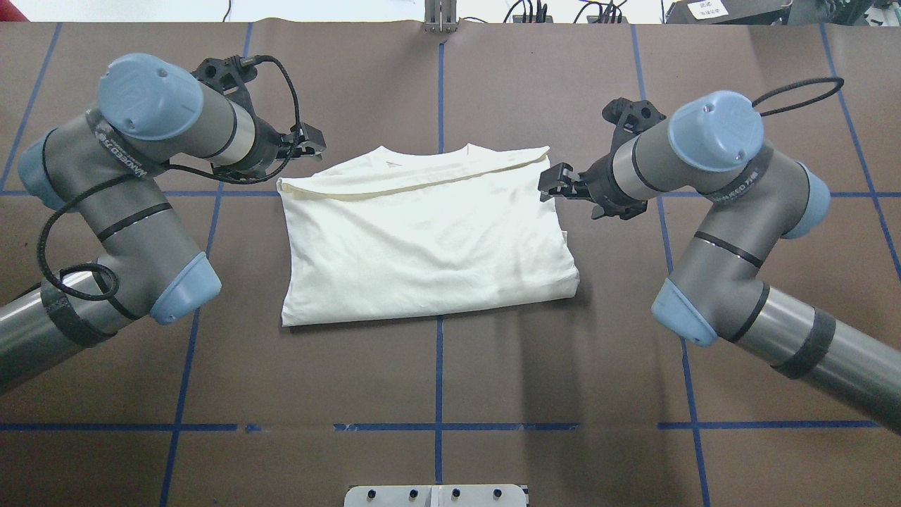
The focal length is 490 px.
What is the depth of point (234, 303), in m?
0.82
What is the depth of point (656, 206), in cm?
89.4
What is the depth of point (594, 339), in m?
0.81
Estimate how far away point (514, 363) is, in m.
0.79
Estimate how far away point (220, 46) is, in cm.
102.0
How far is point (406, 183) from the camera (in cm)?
88.9
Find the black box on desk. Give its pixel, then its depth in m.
(680, 12), 1.118 m
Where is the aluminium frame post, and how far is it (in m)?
(440, 15), 0.991 m
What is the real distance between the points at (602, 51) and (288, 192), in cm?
69.3
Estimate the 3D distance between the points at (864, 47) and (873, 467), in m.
0.84
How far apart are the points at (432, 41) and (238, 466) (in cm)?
85.6
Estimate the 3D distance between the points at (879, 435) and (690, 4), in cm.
92.1
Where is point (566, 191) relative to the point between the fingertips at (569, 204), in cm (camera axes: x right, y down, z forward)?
-2.1, -1.2, -7.3
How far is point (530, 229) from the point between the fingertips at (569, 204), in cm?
9.5
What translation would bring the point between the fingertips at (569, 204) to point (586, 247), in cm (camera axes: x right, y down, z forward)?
5.0, 6.7, 8.6
